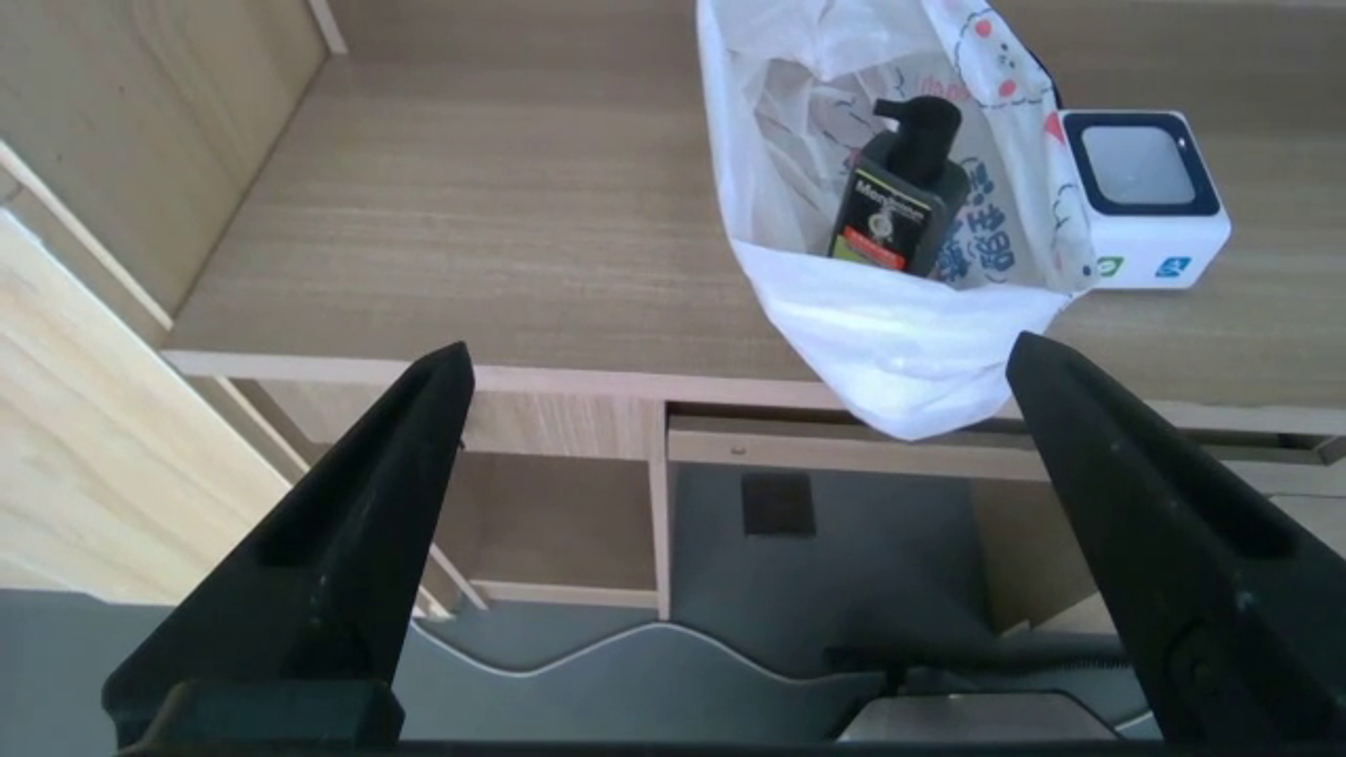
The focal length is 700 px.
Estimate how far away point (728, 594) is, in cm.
106.2
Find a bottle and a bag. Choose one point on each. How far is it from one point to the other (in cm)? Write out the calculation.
Bottle: at (905, 196), depth ≈ 39.0 cm
Bag: at (905, 337), depth ≈ 35.8 cm
Offset in the image plane ≈ 8.3 cm
Depth offset = 39.0 - 35.8 = 3.2 cm
Straight-line distance = √(offset in the image plane² + depth offset²) = √(8.3² + 3.2²) = 8.9 cm
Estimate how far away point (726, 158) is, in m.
0.378
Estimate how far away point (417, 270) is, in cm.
46.5
